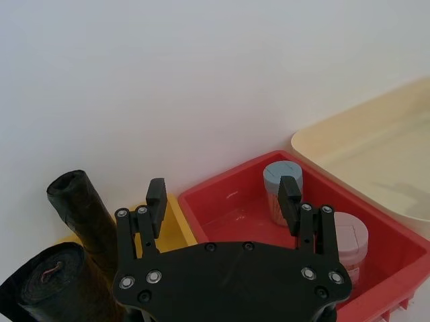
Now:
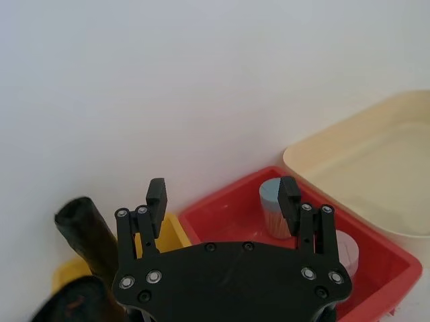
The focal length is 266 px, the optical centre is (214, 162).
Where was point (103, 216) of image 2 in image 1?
[97, 191]
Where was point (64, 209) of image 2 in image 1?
[56, 181]
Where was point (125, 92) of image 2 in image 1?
[123, 61]
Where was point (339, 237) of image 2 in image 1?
[347, 220]
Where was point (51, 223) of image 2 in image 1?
[44, 194]
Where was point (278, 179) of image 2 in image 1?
[284, 161]
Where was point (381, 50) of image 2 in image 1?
[402, 28]
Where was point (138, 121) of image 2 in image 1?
[137, 93]
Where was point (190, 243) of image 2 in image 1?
[187, 224]
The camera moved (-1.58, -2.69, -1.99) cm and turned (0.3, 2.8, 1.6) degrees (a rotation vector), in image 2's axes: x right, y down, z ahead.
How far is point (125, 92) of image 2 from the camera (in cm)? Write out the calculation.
In image 1: (123, 61)
Lens distortion: small
Without the rotation = (123, 61) rotated by (-0.3, -2.8, -1.6) degrees = (106, 64)
Parallax in y = 64 − 92 = -28 px
Pixels from centre = 64 − 162 = -98 px
Depth = (focal length × move down − pixels from centre × move ahead) ÷ parallax = (266 × (-2.69) − (-98) × (-1.99)) ÷ (-28) = (-715.54 − 195.02) ÷ (-28) = -910.56 ÷ (-28) = 32.5 cm
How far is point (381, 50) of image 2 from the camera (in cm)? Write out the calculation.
In image 1: (402, 28)
Lens distortion: small
Without the rotation = (402, 28) rotated by (-0.3, -2.8, -1.6) degrees = (379, 29)
Parallax in y = 29 − 50 = -21 px
Pixels from centre = 29 − 162 = -133 px
Depth = (focal length × move down − pixels from centre × move ahead) ÷ parallax = (266 × (-2.69) − (-133) × (-1.99)) ÷ (-21) = (-715.54 − 264.67) ÷ (-21) = -980.21 ÷ (-21) = 46.7 cm
